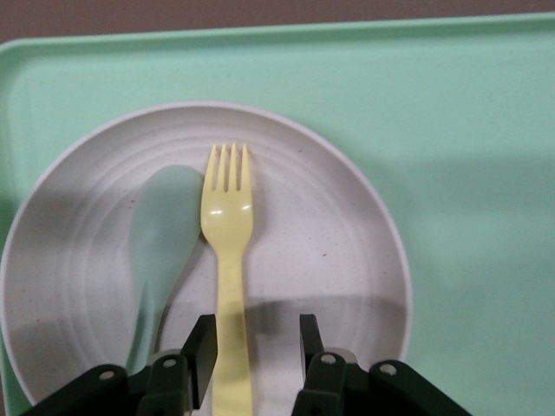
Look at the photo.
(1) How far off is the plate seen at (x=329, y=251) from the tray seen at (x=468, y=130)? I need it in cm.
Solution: 9.7
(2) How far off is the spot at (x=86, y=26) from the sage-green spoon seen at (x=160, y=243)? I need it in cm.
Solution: 12.3
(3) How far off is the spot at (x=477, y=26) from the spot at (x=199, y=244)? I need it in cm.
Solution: 17.8
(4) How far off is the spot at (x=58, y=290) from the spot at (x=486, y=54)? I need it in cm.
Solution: 25.0
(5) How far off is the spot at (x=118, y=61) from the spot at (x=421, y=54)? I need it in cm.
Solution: 15.8
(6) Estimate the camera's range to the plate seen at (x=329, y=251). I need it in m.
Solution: 0.173
